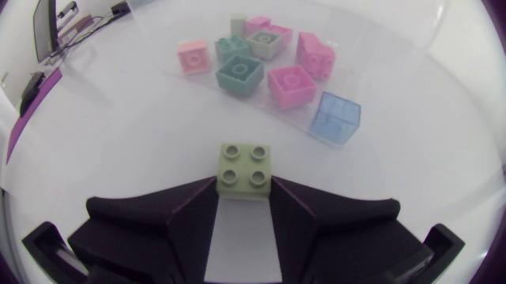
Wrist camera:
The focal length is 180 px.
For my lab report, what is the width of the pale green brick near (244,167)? roughly 3.0 centimeters
